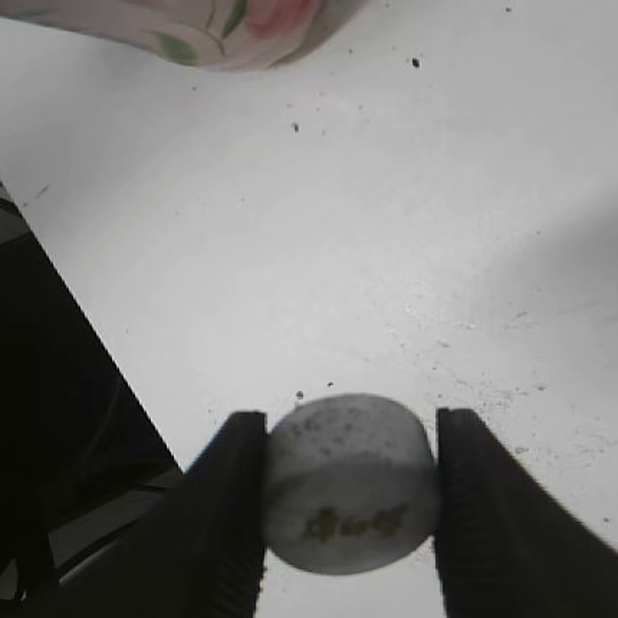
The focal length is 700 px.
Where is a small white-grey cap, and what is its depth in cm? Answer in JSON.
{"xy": [347, 485], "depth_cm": 10.8}
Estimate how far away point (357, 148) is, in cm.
22.8
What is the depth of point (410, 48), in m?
0.215
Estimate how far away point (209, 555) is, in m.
0.077
